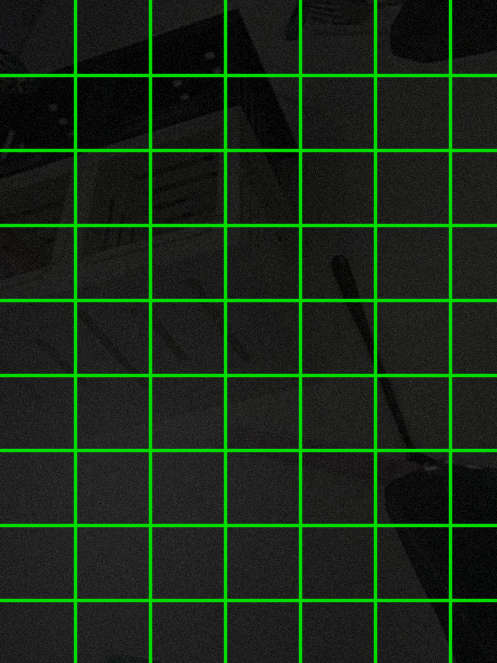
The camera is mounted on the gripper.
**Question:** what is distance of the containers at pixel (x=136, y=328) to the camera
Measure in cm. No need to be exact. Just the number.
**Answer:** 40

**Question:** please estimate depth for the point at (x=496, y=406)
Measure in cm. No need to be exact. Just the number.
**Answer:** 39

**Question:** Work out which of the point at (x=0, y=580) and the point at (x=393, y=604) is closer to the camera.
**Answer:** point at (x=393, y=604)

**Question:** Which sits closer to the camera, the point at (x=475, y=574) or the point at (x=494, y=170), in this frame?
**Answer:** point at (x=475, y=574)

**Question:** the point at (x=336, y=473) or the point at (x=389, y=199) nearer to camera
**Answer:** point at (x=336, y=473)

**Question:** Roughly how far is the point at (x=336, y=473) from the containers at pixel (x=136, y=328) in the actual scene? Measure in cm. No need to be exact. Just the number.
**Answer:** 13

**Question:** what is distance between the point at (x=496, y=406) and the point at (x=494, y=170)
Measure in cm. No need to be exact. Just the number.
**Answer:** 18

